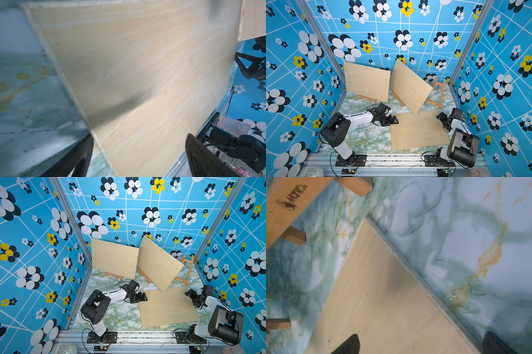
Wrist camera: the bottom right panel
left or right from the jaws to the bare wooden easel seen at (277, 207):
left
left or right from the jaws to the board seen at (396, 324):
left
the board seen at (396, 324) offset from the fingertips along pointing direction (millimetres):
29
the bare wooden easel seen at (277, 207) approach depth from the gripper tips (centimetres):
5.3
